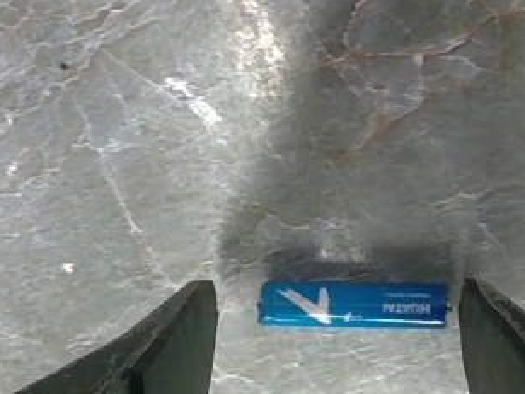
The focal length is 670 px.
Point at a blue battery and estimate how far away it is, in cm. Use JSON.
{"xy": [353, 304], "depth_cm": 15.2}
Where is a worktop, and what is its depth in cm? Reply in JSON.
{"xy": [9, 12], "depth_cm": 14.1}
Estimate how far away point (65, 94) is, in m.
0.15
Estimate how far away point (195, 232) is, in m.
0.16
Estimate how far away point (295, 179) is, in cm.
14.7
